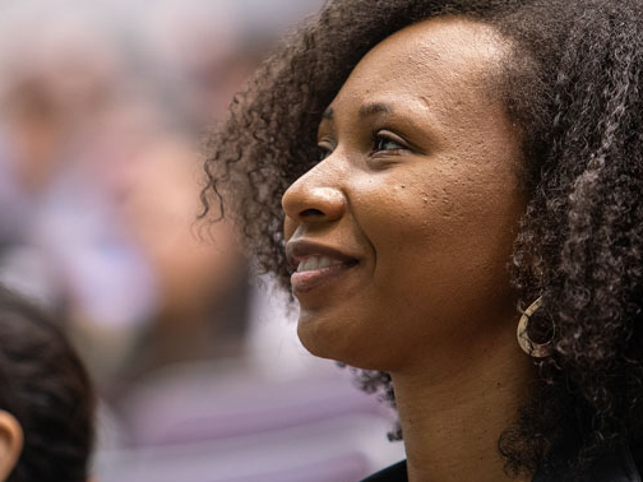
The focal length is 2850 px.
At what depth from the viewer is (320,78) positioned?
3.20 metres

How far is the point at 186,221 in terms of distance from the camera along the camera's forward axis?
7.72m

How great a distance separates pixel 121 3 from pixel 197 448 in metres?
5.51

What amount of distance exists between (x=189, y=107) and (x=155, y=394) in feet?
7.77

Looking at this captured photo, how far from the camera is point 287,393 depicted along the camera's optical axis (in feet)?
20.4

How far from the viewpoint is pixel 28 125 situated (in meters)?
9.23

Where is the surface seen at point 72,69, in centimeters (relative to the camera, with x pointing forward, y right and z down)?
(942, -82, -57)

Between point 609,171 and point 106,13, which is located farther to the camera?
point 106,13

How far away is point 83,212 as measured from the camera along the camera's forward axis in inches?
338

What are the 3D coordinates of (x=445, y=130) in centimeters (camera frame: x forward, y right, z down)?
(272, 12, -11)

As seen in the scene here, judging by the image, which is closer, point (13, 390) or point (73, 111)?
point (13, 390)

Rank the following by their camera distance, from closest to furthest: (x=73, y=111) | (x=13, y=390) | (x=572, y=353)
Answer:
(x=572, y=353)
(x=13, y=390)
(x=73, y=111)

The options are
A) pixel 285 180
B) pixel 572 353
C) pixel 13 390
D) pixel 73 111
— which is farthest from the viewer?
pixel 73 111

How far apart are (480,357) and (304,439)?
105 inches

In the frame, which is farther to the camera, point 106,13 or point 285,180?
point 106,13

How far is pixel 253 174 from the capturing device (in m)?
3.39

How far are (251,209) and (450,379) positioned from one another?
27.8 inches

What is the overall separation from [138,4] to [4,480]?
24.3ft

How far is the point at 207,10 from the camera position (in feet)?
32.2

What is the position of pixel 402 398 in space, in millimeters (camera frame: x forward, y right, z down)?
(2828, 80, 157)

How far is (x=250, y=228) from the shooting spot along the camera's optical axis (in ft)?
11.2

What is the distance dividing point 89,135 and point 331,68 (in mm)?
5955

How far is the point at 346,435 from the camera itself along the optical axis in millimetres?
5047
